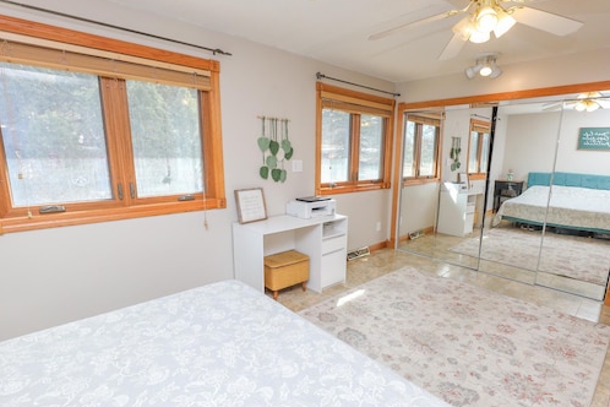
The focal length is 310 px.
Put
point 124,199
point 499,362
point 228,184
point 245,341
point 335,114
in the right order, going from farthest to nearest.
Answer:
1. point 335,114
2. point 228,184
3. point 124,199
4. point 499,362
5. point 245,341

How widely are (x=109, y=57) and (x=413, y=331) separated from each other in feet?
9.56

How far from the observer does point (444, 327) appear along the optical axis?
2.41m

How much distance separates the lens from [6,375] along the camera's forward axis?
1103mm

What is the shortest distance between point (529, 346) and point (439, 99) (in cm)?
288

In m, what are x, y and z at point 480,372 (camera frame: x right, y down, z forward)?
(1.14, 1.09, 1.90)

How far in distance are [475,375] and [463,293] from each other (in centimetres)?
126

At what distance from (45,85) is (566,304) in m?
4.48

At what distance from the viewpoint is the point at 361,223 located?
418 centimetres

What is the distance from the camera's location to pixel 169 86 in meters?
2.52

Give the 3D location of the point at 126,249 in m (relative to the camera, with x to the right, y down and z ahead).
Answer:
(-1.30, 0.34, 2.36)

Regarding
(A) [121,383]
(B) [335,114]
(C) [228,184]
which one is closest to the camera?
(A) [121,383]

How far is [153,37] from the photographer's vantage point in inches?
91.4

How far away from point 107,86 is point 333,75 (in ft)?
7.19

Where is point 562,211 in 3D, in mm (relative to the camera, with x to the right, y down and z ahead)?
(2728, 87, 3126)

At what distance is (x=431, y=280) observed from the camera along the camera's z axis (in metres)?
3.34

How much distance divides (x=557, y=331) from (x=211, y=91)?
3401mm

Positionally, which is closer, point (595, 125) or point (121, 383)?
point (121, 383)

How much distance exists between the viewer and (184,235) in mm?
2636

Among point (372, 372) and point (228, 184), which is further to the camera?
point (228, 184)

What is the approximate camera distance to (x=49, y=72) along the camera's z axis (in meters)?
2.08

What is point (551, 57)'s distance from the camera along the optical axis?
2.95 meters

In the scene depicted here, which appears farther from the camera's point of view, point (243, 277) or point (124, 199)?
point (243, 277)
